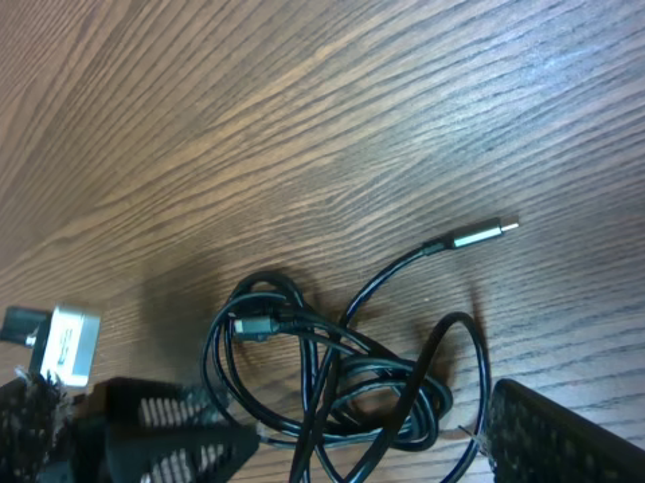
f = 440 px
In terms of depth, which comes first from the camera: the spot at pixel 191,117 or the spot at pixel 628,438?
the spot at pixel 628,438

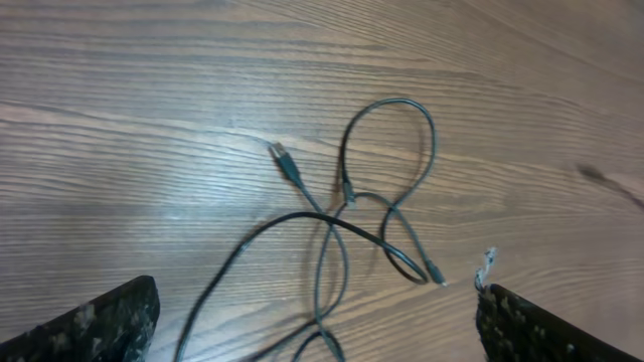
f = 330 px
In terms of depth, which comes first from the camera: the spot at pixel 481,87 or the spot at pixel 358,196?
the spot at pixel 358,196

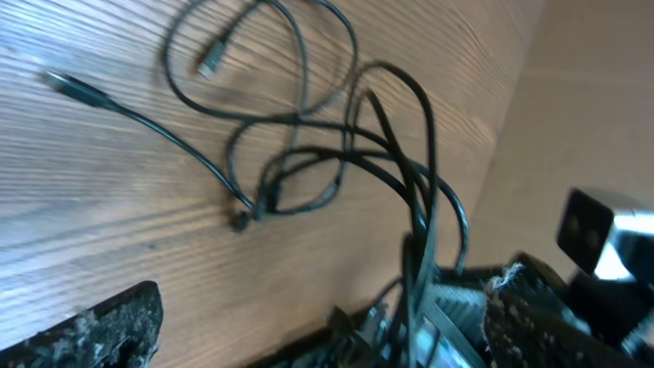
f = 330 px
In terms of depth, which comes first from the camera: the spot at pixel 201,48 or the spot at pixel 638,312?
the spot at pixel 638,312

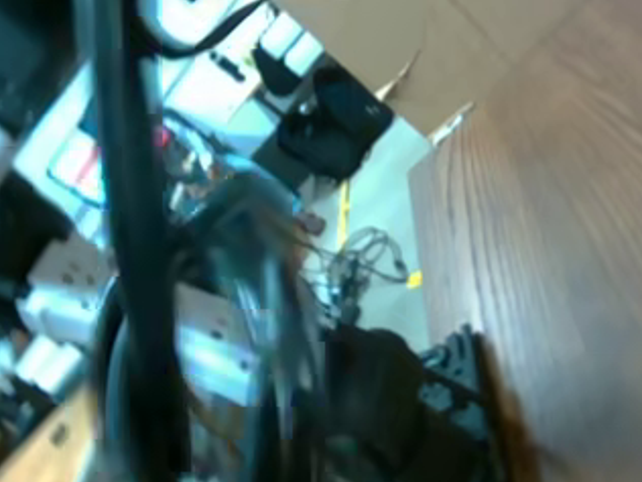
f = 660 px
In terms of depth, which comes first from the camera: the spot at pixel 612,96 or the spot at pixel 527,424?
the spot at pixel 527,424

